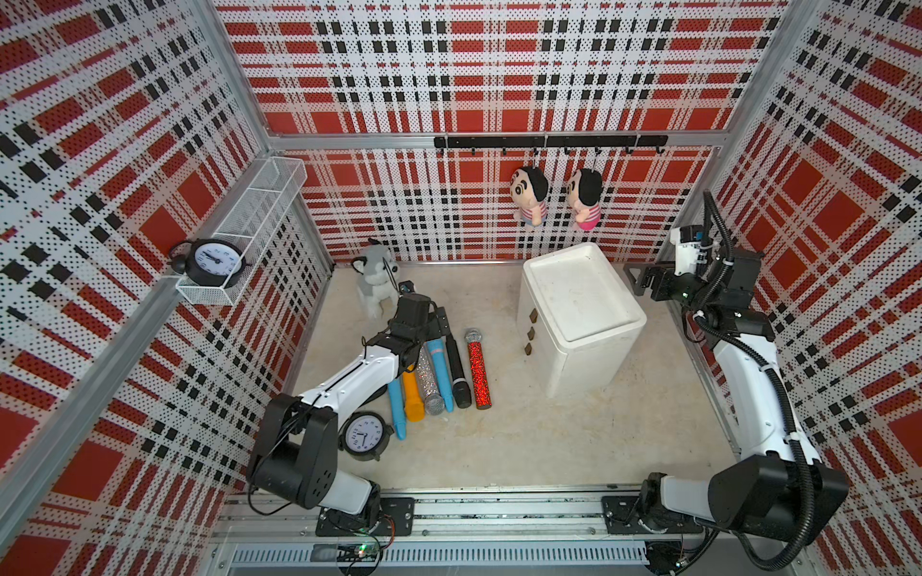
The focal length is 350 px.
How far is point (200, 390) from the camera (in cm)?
71.1
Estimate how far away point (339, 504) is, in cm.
56.4
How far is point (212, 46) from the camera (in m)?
0.736
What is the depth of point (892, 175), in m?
0.571
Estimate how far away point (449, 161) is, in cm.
98.7
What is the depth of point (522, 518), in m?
0.760
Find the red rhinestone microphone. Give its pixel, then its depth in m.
(479, 380), 0.927 m
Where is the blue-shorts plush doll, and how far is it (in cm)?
(529, 186), 93.0 cm
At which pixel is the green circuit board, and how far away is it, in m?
(356, 551), 0.707 m
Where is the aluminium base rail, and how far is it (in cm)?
(585, 528), 74.1 cm
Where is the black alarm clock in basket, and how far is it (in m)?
(219, 263), 0.654 m
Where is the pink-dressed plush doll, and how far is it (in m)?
(584, 186), 0.955 m
